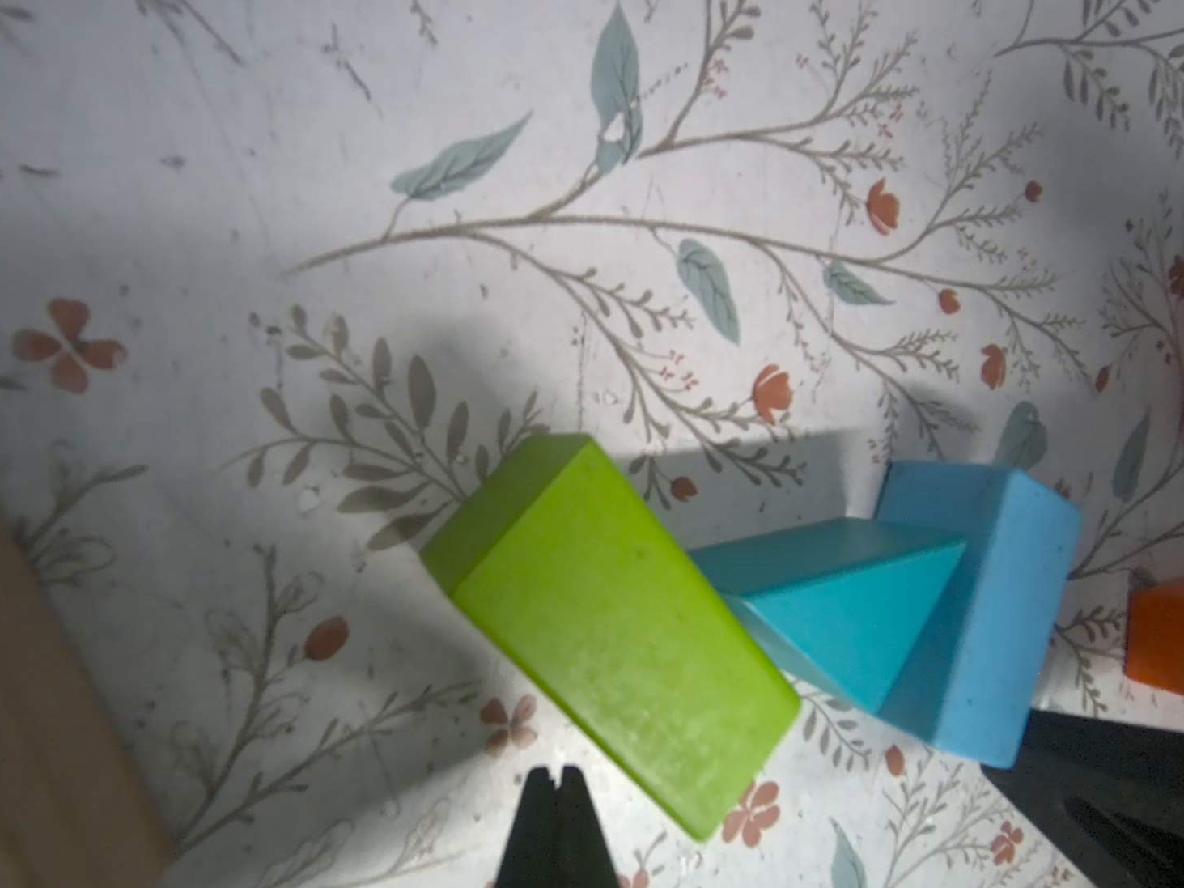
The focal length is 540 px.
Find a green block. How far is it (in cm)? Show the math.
Position in the image: (554, 558)
Edges: (554, 700), (692, 562)
Size in the image = √((692 − 554)² + (700 − 562)²) = 195 px
Actual size ≈ 2.8 cm
Distance = focal length × actual size / size in the image = 540 × 2.8 / 195 = 7.8 cm
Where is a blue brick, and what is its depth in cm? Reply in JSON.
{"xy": [829, 588], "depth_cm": 9.6}
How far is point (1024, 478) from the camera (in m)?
0.110
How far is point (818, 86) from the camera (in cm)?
12.0
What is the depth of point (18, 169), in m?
0.073
